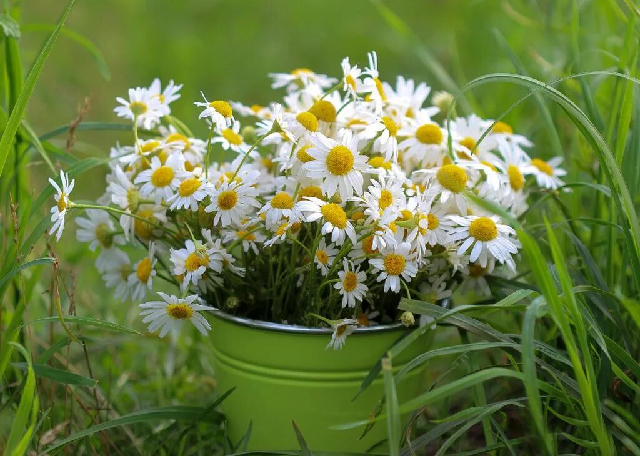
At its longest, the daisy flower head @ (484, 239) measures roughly 4.1cm.
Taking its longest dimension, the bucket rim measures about 12.9cm.
